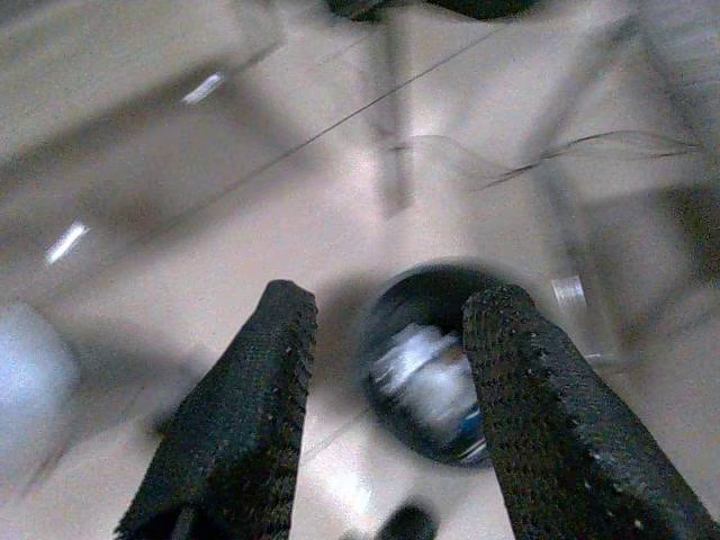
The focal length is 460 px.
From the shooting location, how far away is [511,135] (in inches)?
35.86

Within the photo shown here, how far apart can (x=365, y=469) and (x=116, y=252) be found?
0.63 metres

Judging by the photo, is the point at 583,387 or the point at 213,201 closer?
the point at 583,387

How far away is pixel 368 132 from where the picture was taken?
3.130ft

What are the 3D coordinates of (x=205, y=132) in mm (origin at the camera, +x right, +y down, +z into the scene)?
(-343, -294, 1008)

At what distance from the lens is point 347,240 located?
0.86m

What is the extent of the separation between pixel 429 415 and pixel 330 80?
0.77 m

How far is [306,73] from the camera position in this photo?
1047mm

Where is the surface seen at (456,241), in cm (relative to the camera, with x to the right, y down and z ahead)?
(17.5, -4.4, 84.0)

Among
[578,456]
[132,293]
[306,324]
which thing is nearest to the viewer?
[578,456]

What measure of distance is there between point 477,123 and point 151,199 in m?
0.69

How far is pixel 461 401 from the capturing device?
616mm

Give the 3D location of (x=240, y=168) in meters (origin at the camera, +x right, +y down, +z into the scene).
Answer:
(-0.252, -0.203, 0.956)

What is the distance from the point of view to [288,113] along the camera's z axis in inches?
39.44

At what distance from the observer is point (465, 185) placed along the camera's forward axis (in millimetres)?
882

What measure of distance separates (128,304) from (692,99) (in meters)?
0.90

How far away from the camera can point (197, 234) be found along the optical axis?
0.90 m

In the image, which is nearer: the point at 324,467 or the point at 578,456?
the point at 578,456

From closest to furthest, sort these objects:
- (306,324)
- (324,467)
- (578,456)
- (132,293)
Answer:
(578,456), (306,324), (324,467), (132,293)

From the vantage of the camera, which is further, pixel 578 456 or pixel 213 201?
pixel 213 201

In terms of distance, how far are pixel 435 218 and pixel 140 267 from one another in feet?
1.90

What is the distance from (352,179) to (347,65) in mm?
312

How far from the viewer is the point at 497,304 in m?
0.09
